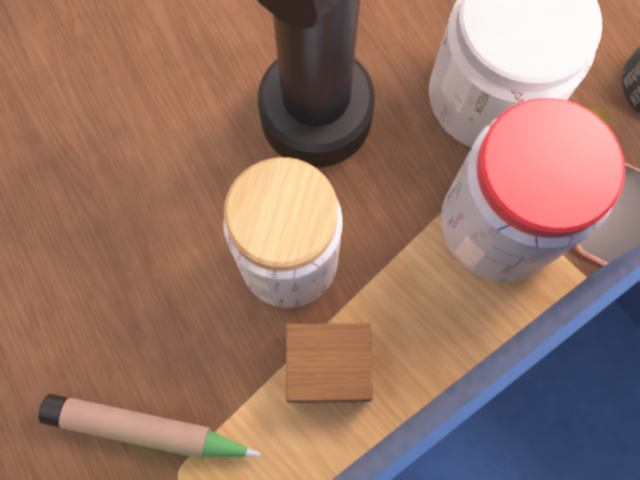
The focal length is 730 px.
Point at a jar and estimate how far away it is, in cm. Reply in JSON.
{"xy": [509, 58], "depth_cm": 40.3}
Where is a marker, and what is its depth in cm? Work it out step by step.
Pixel: (138, 428)
Endpoints: (40, 407), (260, 455)
Apparent size = √((260 − 40)² + (455 − 407)²) = 225 px
Actual size ≈ 13.3 cm
Depth = focal length × actual size ÷ apparent size = 730 × 13.3 ÷ 225 = 43.2 cm
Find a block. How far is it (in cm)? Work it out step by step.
Pixel: (328, 363)
Endpoints: (286, 363), (371, 363)
Apparent size = 371 − 286 = 85 px
Actual size ≈ 5.0 cm
Depth = focal length × actual size ÷ apparent size = 730 × 5.0 ÷ 85 = 42.9 cm
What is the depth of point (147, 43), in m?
0.517
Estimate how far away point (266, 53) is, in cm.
51.5
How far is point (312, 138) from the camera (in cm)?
46.1
